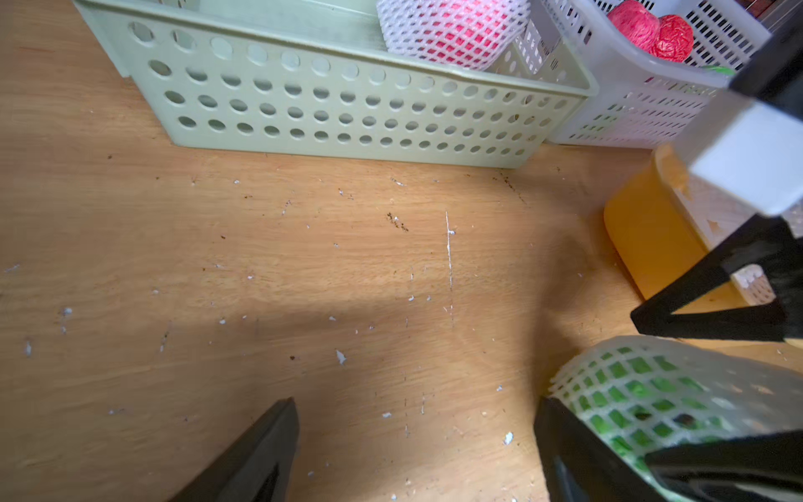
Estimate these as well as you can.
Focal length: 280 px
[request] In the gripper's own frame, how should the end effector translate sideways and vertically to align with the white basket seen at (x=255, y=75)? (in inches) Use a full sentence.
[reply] The sideways and vertical offset from the gripper's axis to the white basket seen at (x=255, y=75) is 3.2 inches left and 3.9 inches up.
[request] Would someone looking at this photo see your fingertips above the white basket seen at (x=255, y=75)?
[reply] No.
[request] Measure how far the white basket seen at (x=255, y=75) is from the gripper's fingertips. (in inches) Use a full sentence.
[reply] From the fingertips, the distance to the white basket seen at (x=255, y=75) comes to 6.6 inches.
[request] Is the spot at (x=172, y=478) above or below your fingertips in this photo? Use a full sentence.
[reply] The spot at (x=172, y=478) appears below the fingertips in the photo.
